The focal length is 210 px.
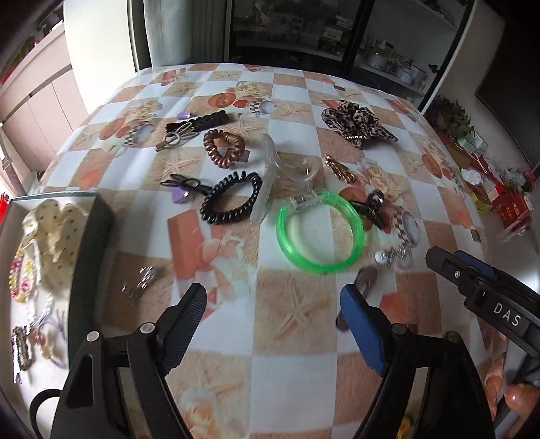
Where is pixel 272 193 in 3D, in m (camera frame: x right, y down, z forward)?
(0.000, -0.031, 0.171)

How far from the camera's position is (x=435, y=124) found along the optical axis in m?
0.905

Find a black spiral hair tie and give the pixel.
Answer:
(233,198)

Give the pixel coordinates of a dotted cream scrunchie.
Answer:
(51, 227)

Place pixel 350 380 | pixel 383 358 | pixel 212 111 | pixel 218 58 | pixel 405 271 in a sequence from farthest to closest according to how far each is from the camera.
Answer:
pixel 218 58, pixel 212 111, pixel 405 271, pixel 350 380, pixel 383 358

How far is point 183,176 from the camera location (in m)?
0.184

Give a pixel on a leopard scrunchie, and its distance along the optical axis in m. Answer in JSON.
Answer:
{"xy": [357, 123], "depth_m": 0.226}

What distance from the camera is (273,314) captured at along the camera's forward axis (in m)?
0.142

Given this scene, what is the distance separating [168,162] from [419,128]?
0.450 m

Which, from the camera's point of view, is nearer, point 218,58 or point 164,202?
point 164,202

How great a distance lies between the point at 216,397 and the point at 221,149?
22.4 centimetres

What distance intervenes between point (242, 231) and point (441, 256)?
0.163m

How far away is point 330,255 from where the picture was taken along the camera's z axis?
16.9 cm

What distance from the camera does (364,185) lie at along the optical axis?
21.2cm

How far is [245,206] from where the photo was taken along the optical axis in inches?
6.72

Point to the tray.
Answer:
[88,243]

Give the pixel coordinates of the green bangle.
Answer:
[320, 232]

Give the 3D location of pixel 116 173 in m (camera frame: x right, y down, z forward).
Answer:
(-0.175, -0.065, 0.180)

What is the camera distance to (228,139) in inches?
8.11

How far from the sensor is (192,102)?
0.840ft

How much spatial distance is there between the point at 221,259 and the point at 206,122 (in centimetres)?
17.7

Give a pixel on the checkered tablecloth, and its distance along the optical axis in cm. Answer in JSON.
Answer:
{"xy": [297, 324], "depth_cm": 14.0}

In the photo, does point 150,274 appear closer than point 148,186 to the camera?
Yes
